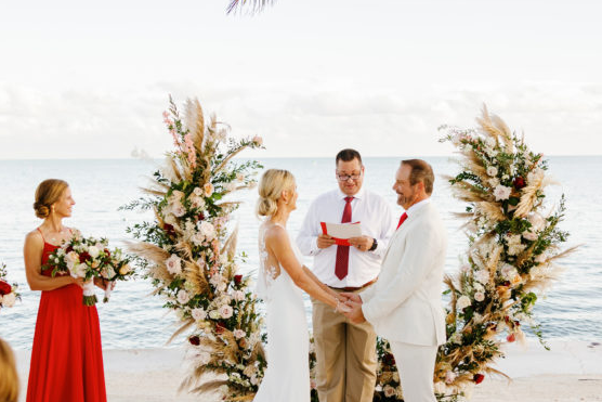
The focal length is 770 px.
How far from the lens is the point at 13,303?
6355 mm

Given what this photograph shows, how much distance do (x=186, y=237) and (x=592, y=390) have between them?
5.39 meters

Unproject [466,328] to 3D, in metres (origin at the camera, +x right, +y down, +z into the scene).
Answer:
(1.65, 1.27, 7.57)

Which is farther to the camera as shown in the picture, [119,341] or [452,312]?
[119,341]

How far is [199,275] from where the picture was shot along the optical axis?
289 inches

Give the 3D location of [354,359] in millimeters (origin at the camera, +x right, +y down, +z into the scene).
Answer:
(511, 1504, 7247)

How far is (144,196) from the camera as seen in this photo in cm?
760

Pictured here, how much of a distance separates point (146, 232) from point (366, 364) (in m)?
2.46

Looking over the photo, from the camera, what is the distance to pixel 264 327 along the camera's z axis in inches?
323

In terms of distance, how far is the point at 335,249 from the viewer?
288 inches

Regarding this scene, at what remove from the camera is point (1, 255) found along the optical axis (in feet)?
112

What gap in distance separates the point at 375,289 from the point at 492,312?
1758 millimetres

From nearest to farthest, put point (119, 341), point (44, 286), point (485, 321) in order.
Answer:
point (44, 286) < point (485, 321) < point (119, 341)

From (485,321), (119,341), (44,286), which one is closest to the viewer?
(44,286)

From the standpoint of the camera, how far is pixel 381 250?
24.5 ft

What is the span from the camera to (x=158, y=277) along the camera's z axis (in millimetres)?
7419

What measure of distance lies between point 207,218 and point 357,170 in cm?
152

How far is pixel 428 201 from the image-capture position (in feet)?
20.2

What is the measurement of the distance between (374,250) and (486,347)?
5.02 feet

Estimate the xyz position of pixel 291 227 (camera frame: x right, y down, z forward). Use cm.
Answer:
(-54, 156, 4568)

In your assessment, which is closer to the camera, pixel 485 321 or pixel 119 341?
pixel 485 321

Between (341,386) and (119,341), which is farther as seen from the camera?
(119,341)

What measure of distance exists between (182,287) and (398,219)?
2206 mm
